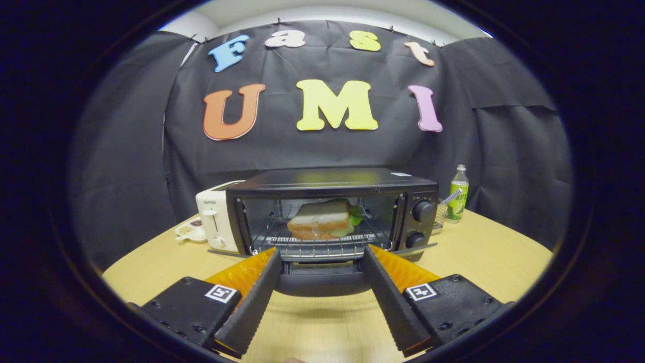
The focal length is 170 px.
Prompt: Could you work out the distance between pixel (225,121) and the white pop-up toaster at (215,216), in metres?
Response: 0.526

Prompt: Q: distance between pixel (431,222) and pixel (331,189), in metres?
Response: 0.181

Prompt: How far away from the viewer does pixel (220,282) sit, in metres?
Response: 0.072

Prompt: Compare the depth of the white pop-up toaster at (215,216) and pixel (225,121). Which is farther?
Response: pixel (225,121)

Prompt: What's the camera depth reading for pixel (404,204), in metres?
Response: 0.228

